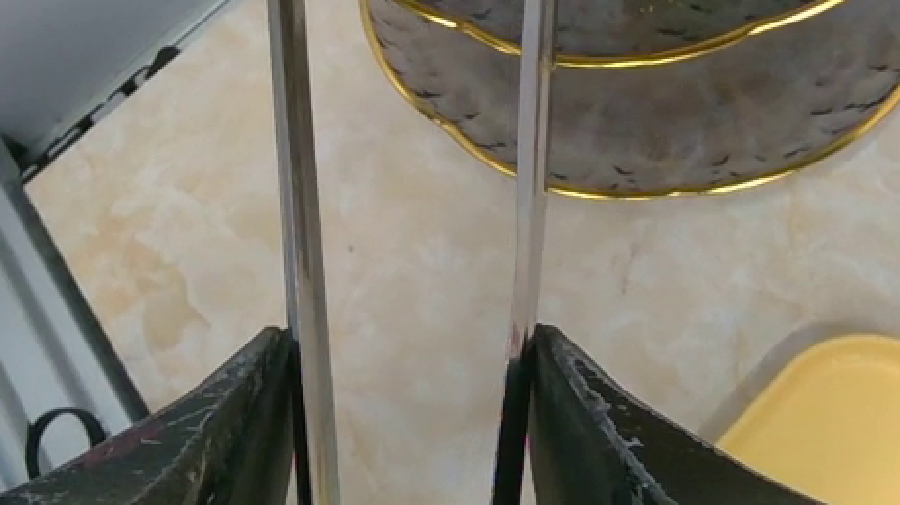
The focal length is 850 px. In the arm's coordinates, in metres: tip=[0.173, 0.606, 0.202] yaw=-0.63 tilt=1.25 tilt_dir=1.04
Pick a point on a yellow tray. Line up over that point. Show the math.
Yellow tray: pixel (873, 429)
Going straight down, the gripper lands at: (544, 452)
Error right in the picture ≈ 0.112 m
Error up in the picture ≈ 0.005 m
Picture right, in the arm's axes = (cos(yaw), sin(yaw)) = (cos(-0.63), sin(-0.63)) = (0.808, -0.589)
Picture up, in the arm's axes = (-sin(yaw), cos(yaw)) = (0.589, 0.808)
Move = error right × picture right + error up × picture up = 0.112 × (0.808, -0.589) + 0.005 × (0.589, 0.808) = (0.093, -0.062) m
Goal = tip + move = (0.173, 0.606) + (0.093, -0.062) = (0.266, 0.544) m
Distance to move = √(0.093² + (-0.062)²) = 0.112 m
Lined up to begin with (within 0.02 m)? 0.112 ≥ 0.02, so no
